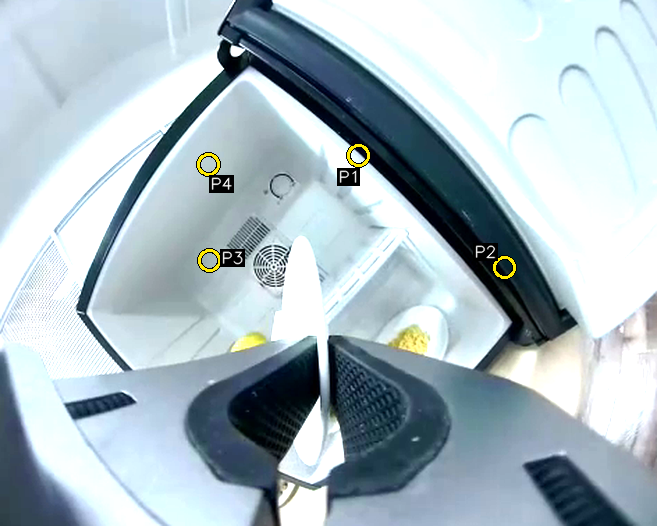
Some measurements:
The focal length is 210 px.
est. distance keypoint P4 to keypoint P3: 9 in.
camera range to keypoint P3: 15 in.
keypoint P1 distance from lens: 7 in.
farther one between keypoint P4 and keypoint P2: Keypoint P4.
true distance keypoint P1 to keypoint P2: 6 in.
